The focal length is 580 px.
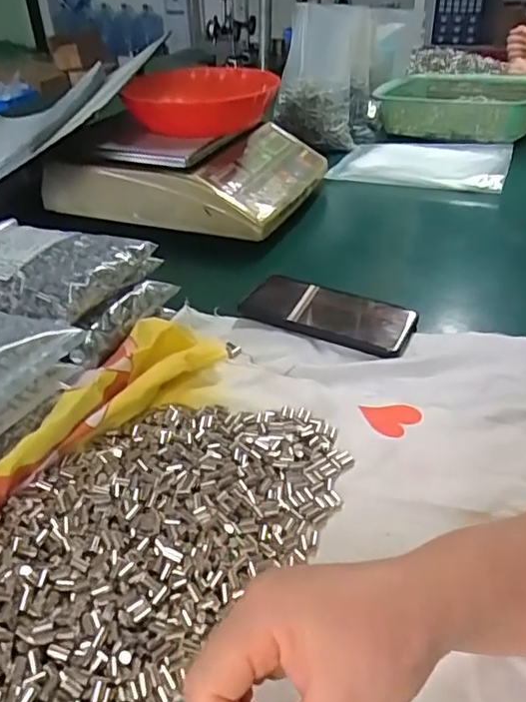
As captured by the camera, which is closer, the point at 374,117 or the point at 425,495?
the point at 425,495

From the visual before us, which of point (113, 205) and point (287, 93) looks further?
point (287, 93)

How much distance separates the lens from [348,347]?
52.2cm

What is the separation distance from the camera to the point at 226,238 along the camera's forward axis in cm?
70.8

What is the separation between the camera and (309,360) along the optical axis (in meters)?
0.505

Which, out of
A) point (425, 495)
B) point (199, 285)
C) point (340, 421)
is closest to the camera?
point (425, 495)

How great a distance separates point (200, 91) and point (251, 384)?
54.9cm

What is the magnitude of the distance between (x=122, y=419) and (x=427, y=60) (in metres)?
1.289

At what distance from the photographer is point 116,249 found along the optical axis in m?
0.498

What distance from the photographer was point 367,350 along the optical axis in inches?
20.34

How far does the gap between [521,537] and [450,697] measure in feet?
0.289

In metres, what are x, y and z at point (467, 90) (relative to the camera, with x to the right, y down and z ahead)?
(0.380, -0.484, 1.058)

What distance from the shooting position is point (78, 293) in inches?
17.83

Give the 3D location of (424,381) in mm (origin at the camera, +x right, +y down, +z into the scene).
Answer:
(134, 26, 477)

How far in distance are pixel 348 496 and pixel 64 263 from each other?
0.964 ft

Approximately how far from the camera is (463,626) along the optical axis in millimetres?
233

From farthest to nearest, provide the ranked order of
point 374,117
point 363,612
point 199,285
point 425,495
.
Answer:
1. point 374,117
2. point 199,285
3. point 425,495
4. point 363,612

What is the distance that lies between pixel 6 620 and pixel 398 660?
204 millimetres

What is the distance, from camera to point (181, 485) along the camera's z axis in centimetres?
38.5

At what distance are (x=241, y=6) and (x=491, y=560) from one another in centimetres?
158.9

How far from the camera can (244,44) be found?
5.242 ft

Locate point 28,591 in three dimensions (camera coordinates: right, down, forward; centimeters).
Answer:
(-12.6, 13.0, 31.6)

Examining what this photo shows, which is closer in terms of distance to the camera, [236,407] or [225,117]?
[236,407]
